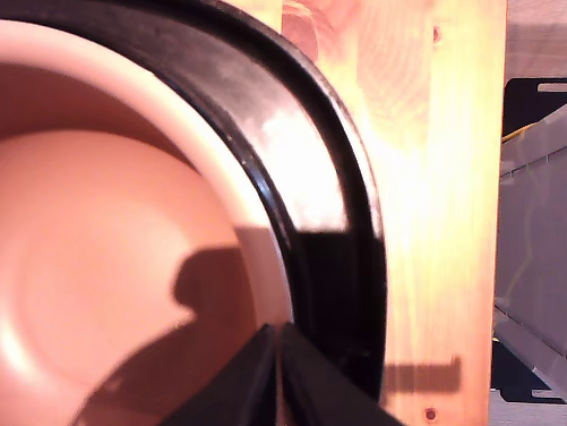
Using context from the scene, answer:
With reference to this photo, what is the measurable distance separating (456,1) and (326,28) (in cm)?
7.9

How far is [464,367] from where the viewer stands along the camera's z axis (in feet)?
1.030

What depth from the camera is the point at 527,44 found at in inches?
44.06

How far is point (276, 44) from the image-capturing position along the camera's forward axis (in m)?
0.132

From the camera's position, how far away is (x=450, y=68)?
31.7 centimetres

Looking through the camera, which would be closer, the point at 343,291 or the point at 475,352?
the point at 343,291

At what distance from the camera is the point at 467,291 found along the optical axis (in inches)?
12.40

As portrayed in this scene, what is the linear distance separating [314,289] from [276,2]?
0.236m

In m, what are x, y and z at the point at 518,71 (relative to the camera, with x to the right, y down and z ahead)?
(0.496, -0.298, 1.121)

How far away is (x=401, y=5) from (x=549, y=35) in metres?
0.967

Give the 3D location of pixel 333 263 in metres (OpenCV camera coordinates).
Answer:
(0.013, 0.013, 0.137)

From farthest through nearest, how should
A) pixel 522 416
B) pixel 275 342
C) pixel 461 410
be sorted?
pixel 522 416 > pixel 461 410 > pixel 275 342

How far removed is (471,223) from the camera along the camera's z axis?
0.316 metres

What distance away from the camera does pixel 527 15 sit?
1.120m

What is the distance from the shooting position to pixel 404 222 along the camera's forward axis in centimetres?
31.6

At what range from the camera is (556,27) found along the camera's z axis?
1.117 metres

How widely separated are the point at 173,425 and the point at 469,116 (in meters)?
0.283

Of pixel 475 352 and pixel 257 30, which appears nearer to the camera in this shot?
pixel 257 30

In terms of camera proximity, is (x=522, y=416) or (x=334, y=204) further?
(x=522, y=416)

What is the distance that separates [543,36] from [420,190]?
99.2 centimetres

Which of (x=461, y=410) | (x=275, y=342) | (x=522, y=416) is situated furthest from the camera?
(x=522, y=416)

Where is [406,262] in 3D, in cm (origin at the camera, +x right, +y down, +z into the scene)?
(7.5, 3.0, 31.5)

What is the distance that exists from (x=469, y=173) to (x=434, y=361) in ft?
0.378
